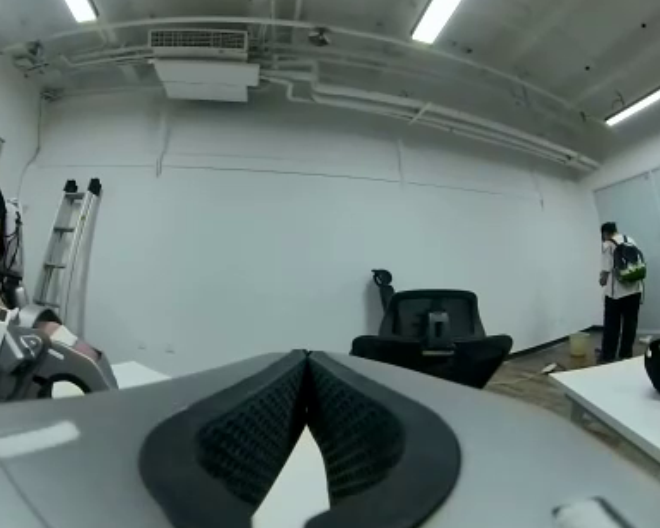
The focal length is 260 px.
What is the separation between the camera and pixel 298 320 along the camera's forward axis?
2.540 meters

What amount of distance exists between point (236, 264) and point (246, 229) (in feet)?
1.191

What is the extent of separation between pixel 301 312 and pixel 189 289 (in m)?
1.126

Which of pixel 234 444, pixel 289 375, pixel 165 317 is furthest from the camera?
pixel 165 317

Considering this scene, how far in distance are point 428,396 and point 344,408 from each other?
30 mm

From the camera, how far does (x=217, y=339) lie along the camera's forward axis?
237.4 centimetres

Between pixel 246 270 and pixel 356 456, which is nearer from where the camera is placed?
pixel 356 456

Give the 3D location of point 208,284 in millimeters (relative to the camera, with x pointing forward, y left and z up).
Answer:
(2395, 1179, -224)

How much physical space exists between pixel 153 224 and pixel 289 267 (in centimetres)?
150.7

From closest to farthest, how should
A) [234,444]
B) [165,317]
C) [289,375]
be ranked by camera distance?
1. [234,444]
2. [289,375]
3. [165,317]

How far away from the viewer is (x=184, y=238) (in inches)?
93.78

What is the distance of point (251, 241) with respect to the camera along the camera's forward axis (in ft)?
8.245

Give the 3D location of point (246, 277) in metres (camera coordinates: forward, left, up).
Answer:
(2.473, 0.813, -0.146)

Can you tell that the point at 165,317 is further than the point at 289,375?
Yes

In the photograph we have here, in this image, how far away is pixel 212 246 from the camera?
2432 millimetres

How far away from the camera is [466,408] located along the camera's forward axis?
0.069m

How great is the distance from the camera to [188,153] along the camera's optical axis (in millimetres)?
2459

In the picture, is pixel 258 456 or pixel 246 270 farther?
pixel 246 270

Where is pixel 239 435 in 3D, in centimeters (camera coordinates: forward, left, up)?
(7.0, 2.6, -5.3)

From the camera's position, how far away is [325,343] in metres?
2.578

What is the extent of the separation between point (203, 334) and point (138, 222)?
136.5 cm

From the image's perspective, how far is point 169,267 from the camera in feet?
7.646

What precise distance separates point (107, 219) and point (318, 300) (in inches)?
97.10
